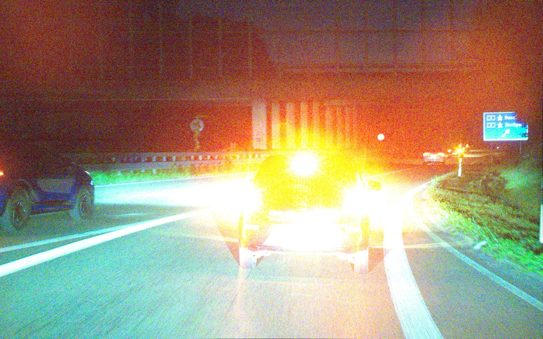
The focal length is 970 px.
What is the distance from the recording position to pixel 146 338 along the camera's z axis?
25.9 feet

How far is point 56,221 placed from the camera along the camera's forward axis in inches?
713

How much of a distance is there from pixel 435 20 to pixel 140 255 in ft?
182

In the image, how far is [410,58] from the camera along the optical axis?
218ft

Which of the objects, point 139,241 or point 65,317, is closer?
point 65,317

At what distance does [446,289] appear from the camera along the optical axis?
1142 cm

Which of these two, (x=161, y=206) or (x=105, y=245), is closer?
(x=105, y=245)

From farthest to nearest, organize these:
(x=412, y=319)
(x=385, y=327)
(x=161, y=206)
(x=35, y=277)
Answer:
(x=161, y=206)
(x=35, y=277)
(x=412, y=319)
(x=385, y=327)

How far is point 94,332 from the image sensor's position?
8.06 metres

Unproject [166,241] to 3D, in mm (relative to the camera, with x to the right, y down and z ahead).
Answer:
(-1718, 1252, 16110)

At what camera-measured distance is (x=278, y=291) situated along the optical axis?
35.6 ft

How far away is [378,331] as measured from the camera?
28.5 feet

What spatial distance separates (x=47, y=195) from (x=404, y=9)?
171 ft

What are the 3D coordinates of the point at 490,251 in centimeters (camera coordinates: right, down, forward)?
(347, 133, 1520)

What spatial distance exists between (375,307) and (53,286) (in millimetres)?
3547

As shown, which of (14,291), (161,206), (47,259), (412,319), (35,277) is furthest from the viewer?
(161,206)

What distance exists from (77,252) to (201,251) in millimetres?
1902

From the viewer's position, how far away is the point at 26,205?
16.8 metres

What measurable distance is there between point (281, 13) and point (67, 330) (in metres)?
59.1

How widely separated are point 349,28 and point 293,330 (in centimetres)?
5896

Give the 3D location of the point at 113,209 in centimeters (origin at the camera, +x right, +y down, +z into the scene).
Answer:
(-376, 103, 2333)

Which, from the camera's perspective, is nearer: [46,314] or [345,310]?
[46,314]

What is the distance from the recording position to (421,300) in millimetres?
10530
